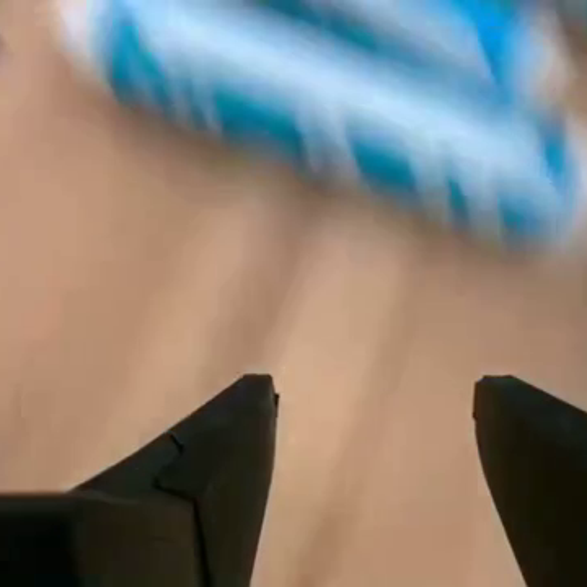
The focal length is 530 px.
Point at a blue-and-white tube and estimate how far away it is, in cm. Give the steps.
Location: (235, 70)
Opposite edges: (312, 170), (355, 51)
Apparent size = √((355 − 312)² + (170 − 51)²) = 127 px
Actual size ≈ 5.4 cm
Distance = focal length × actual size ÷ apparent size = 530 × 5.4 ÷ 127 = 22.5 cm
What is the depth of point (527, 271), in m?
0.234
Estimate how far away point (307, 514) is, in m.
0.182
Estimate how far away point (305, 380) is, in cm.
19.7
